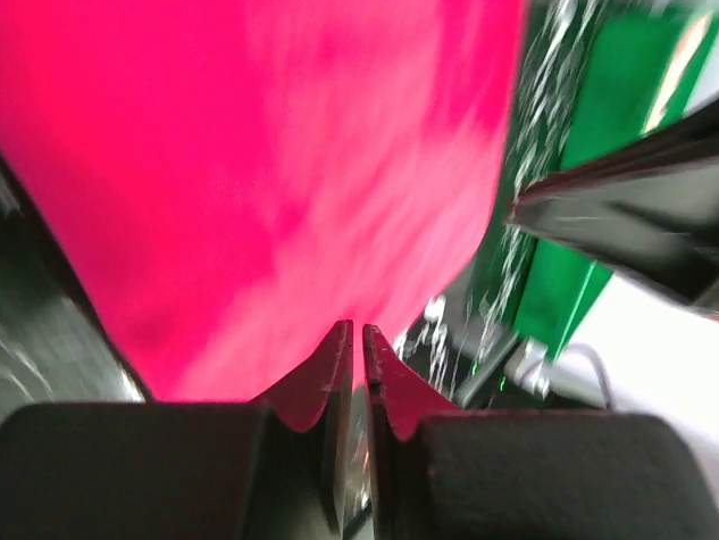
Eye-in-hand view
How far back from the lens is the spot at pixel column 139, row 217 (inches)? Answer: 4.7
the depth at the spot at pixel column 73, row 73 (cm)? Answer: 9.6
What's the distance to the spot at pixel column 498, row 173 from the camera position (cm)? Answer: 31.3
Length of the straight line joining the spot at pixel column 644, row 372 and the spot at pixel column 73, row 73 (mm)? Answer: 865
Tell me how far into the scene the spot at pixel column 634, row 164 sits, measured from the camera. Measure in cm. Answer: 16.9
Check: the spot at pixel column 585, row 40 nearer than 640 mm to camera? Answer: yes
